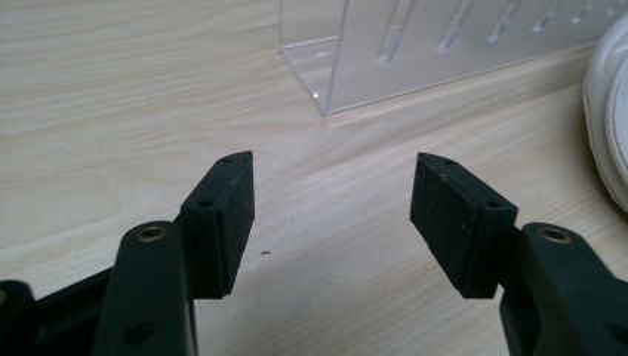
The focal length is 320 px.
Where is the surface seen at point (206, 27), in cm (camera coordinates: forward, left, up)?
(21.7, 7.3, 10.2)

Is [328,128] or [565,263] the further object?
[328,128]

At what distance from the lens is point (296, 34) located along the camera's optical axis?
0.207 metres

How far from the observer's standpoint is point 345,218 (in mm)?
144

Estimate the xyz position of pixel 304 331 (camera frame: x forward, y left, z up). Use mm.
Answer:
(116, 4, -55)

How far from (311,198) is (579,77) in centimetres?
22.4

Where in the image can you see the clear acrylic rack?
[415,51]

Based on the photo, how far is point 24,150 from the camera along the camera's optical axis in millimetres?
146

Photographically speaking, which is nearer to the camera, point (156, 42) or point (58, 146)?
point (58, 146)

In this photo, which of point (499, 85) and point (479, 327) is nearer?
point (479, 327)

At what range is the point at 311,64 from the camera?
0.203 m

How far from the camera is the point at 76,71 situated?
17.9cm

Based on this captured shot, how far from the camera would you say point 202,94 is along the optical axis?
0.179 m

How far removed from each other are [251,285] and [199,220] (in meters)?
0.060

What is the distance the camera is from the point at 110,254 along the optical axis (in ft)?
0.407

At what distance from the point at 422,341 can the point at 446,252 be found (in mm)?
50

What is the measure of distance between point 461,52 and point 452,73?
0.055ft

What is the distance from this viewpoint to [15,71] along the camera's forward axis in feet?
0.570
